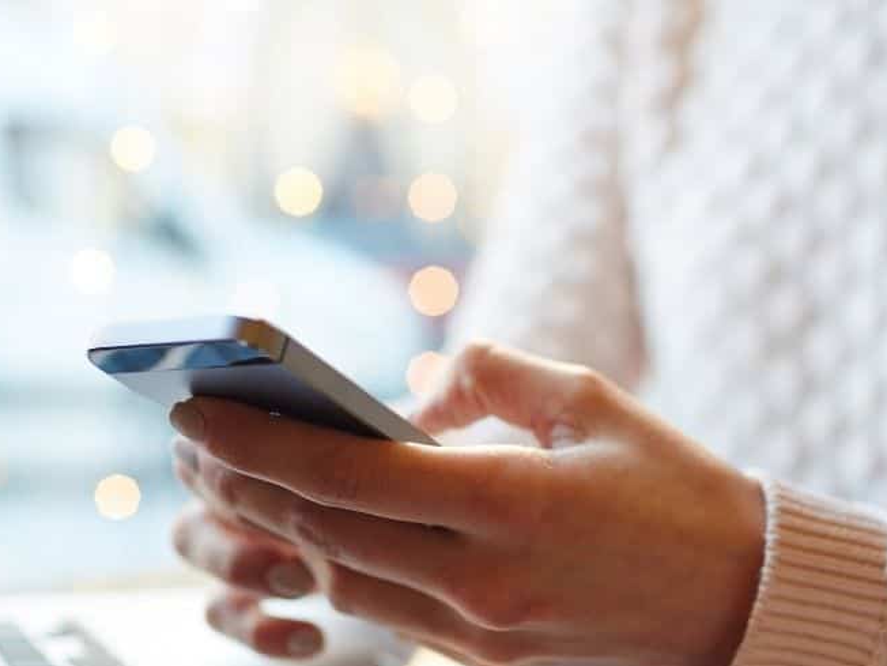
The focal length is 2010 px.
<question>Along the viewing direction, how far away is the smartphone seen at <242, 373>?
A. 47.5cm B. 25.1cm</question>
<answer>A. 47.5cm</answer>
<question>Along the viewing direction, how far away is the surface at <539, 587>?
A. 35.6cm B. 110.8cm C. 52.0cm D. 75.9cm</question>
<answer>C. 52.0cm</answer>
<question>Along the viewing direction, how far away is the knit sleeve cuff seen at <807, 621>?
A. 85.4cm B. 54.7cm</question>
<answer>B. 54.7cm</answer>
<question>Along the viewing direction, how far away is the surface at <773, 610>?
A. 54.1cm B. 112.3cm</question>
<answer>A. 54.1cm</answer>
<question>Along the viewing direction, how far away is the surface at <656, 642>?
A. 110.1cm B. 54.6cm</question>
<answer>B. 54.6cm</answer>
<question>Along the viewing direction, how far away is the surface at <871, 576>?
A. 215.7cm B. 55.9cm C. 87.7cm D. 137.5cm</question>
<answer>B. 55.9cm</answer>
